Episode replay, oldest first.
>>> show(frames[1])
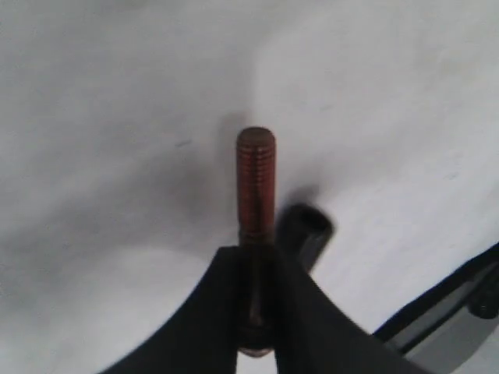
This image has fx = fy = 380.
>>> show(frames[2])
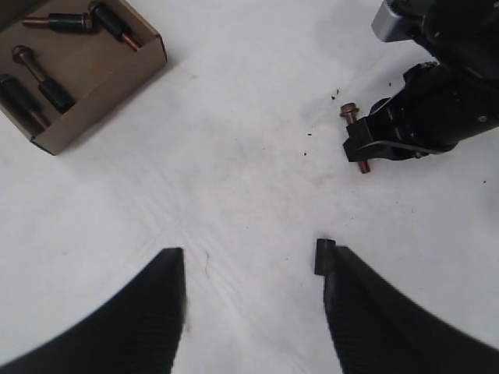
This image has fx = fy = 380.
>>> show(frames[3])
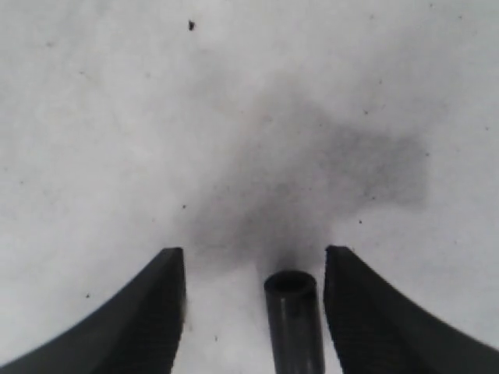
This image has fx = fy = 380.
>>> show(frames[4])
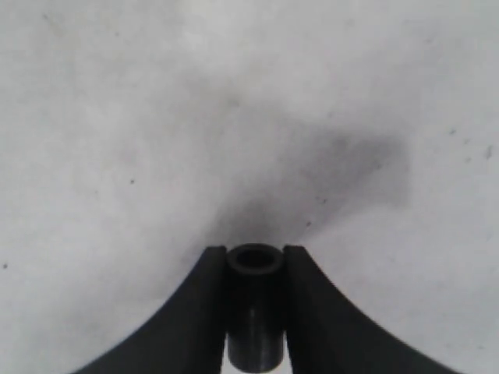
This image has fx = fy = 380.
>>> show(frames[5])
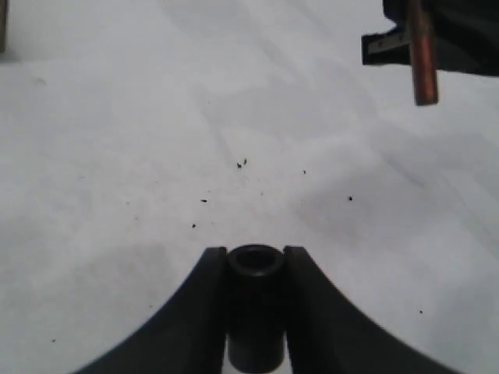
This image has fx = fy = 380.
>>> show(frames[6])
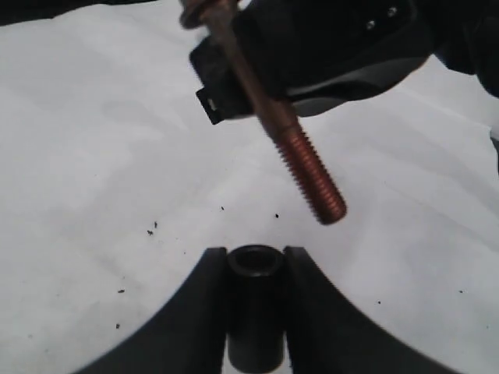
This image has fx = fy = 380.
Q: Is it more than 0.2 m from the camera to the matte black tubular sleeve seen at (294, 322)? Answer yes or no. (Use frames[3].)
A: No.
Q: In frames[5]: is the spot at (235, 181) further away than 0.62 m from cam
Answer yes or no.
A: No.
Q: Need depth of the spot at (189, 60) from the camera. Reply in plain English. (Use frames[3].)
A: It's roughly 0.122 m from the lens.
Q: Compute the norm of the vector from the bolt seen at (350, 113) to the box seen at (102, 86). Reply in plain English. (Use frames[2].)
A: They're about 0.244 m apart.
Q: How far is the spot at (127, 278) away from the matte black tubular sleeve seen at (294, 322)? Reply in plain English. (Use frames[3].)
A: My estimate is 0.060 m.
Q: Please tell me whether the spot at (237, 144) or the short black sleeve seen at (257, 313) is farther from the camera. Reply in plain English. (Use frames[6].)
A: The spot at (237, 144) is further.
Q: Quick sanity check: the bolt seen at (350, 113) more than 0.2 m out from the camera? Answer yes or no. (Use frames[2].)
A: Yes.
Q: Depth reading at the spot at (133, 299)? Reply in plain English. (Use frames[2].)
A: Estimated at 0.086 m.
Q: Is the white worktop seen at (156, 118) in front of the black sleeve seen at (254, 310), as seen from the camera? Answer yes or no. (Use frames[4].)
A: No.
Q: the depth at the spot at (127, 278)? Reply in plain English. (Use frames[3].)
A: I'd say 0.136 m.
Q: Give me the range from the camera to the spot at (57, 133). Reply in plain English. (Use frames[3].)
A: It's about 0.125 m away.
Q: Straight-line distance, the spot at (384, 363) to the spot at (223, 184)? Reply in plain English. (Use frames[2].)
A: Straight line: 0.312 m.
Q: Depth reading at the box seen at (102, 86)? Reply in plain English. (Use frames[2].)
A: It's roughly 0.349 m from the lens.
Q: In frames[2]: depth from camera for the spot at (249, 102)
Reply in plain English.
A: Estimated at 0.402 m.
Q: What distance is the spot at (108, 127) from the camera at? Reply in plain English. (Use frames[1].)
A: Around 0.086 m.
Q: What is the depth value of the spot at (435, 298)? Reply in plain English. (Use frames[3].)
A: Somewhere near 0.143 m.
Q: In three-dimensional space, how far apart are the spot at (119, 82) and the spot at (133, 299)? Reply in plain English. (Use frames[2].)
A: Somewhere around 0.314 m.
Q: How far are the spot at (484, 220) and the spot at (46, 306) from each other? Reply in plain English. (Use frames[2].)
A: About 0.423 m.
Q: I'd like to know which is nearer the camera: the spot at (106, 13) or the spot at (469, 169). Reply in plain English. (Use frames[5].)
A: the spot at (106, 13)
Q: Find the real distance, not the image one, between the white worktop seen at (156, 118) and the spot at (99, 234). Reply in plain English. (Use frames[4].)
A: About 0.043 m.
